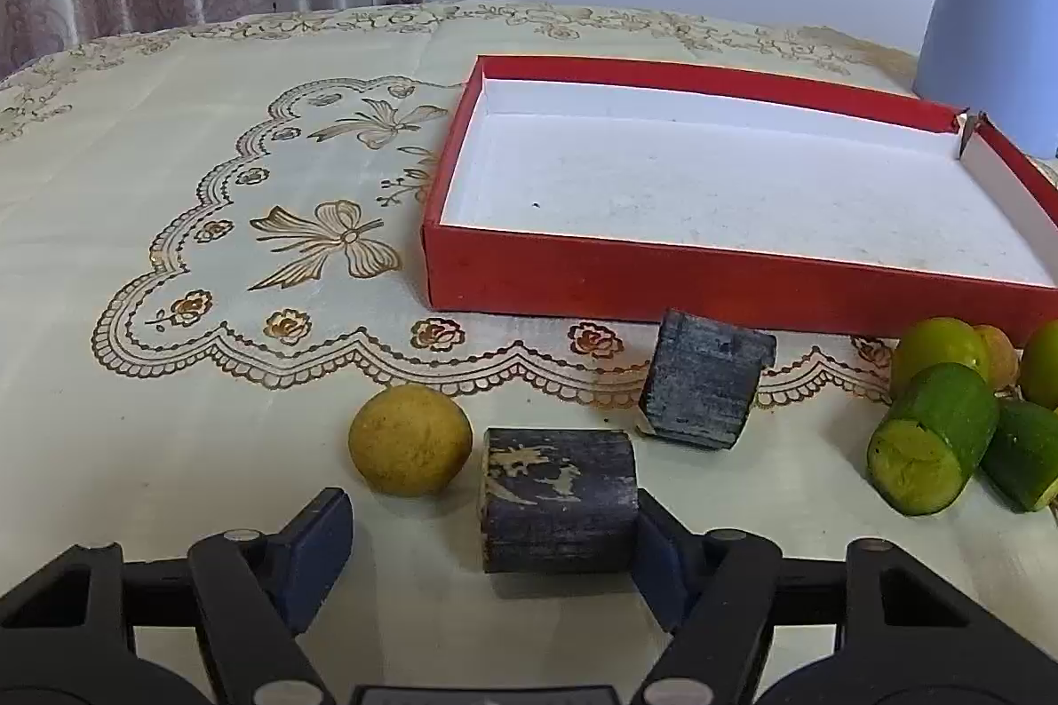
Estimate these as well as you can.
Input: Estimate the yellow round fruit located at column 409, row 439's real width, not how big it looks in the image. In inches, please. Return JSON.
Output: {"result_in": 1.2}
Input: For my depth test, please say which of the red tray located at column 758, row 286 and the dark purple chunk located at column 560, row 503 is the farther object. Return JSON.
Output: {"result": "red tray"}
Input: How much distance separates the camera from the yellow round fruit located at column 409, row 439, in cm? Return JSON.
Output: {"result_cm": 16.2}
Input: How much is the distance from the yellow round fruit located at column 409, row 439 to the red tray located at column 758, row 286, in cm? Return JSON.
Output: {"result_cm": 12.6}
